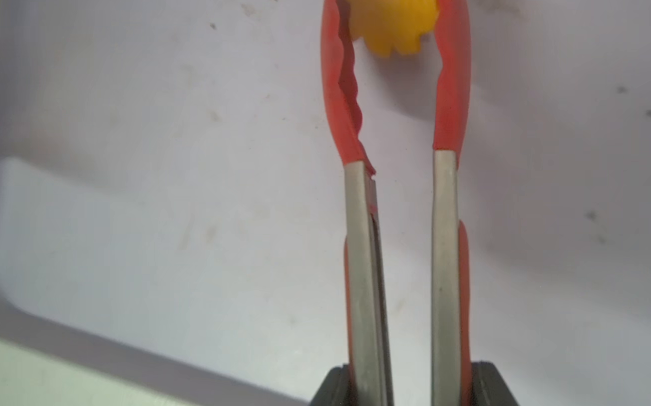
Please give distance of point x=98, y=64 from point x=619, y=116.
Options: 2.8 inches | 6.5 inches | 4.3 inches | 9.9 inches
9.9 inches
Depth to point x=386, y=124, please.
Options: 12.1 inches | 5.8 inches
5.8 inches
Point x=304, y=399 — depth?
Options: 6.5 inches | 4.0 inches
6.5 inches
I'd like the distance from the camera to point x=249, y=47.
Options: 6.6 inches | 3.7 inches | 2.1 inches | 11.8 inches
6.6 inches
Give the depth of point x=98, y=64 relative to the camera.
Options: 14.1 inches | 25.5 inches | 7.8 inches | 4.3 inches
7.8 inches
